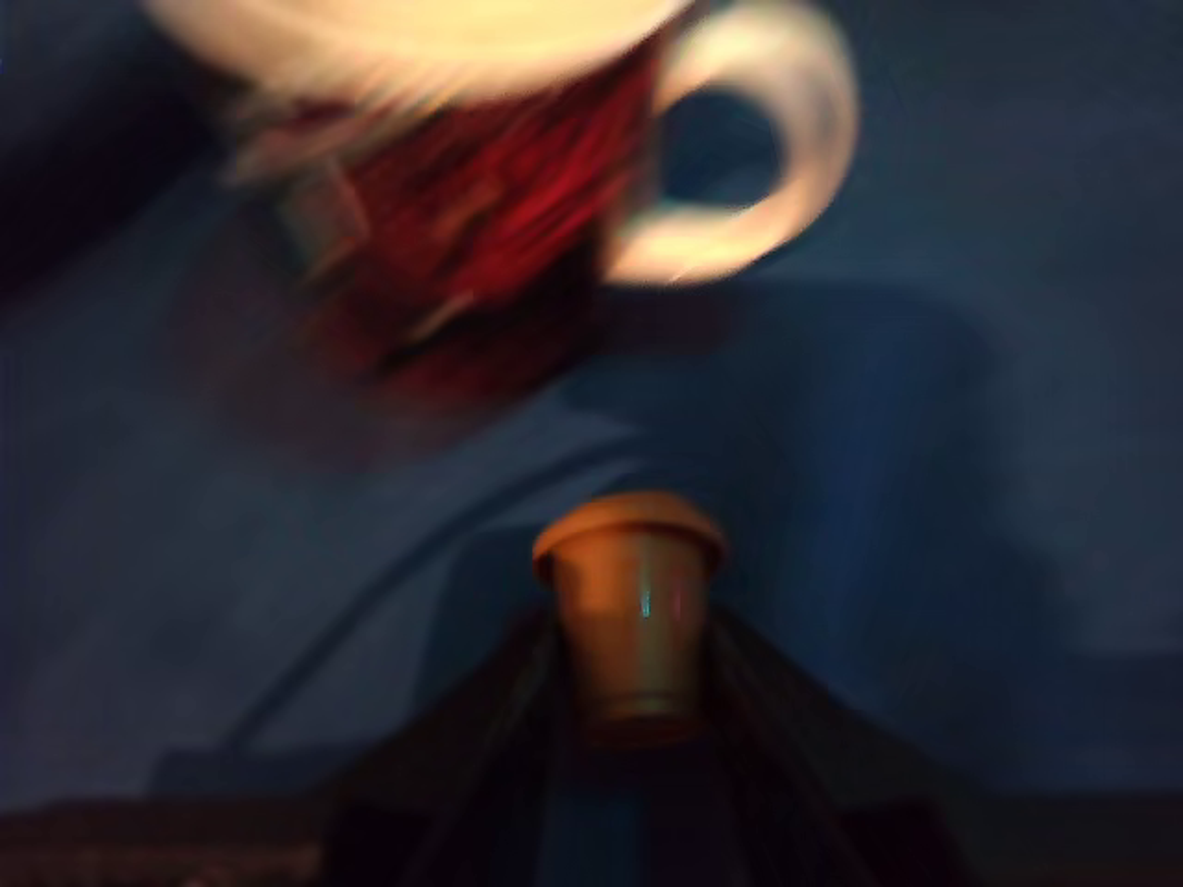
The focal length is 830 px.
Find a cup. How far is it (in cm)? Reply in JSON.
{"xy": [631, 562], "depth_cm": 11.6}
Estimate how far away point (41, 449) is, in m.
0.154
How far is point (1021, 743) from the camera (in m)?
0.143
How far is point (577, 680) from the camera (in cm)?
11.5
